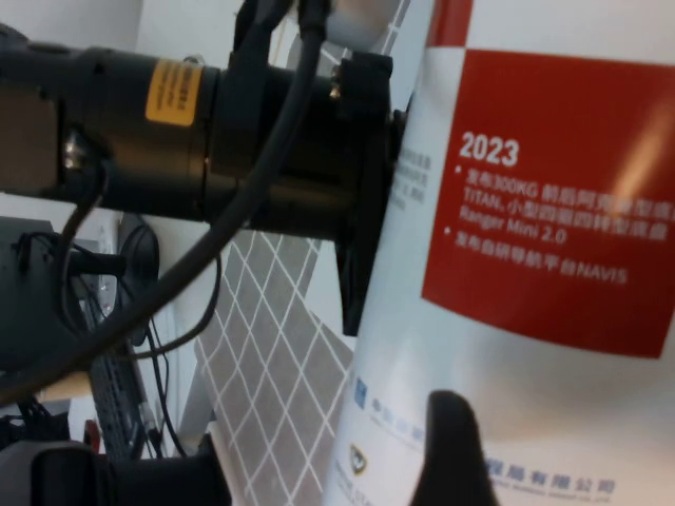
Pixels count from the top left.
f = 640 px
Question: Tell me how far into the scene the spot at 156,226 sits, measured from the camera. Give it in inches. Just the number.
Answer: 34.1

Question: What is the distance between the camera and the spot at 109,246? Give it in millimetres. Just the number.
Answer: 1089

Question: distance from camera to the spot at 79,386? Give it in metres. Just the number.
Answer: 1.151

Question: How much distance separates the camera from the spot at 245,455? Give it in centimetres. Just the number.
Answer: 54.3

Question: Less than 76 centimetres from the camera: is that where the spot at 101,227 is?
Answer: no

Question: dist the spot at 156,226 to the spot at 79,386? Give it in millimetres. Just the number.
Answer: 446

